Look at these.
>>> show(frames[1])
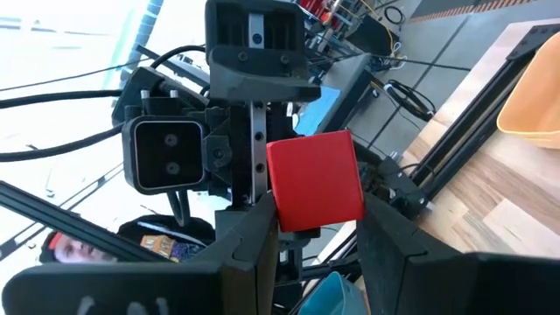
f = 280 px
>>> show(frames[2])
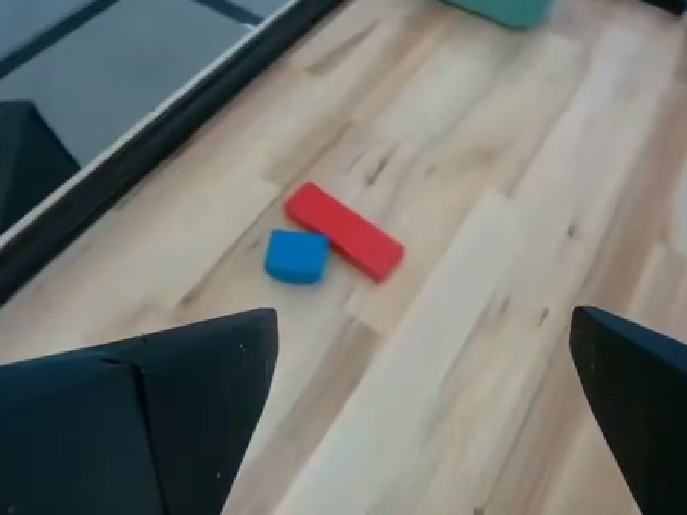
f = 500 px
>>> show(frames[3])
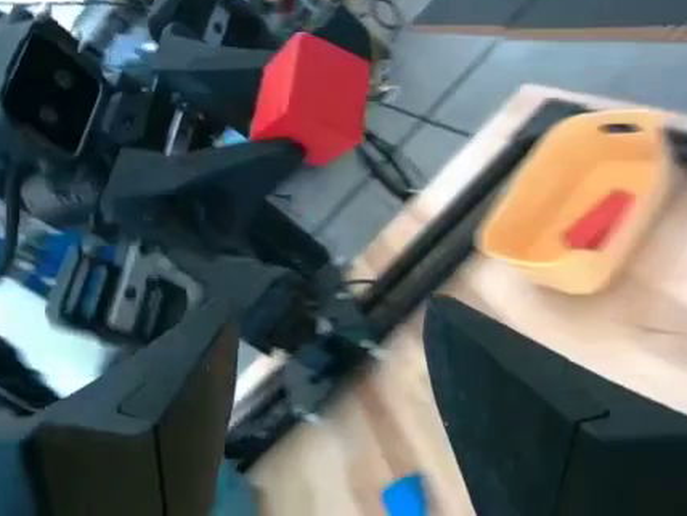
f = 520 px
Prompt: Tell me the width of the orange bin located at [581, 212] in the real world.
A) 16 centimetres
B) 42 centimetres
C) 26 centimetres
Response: A

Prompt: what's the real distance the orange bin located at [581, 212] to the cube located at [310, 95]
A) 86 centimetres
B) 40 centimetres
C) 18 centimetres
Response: B

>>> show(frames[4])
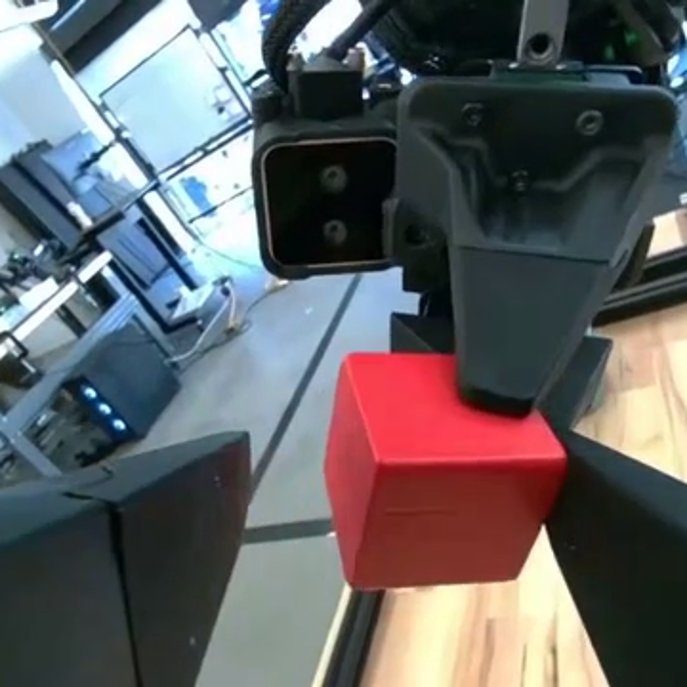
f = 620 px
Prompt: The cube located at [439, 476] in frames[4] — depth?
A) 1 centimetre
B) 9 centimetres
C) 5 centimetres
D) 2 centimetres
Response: B

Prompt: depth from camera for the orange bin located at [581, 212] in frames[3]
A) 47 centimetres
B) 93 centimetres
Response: A

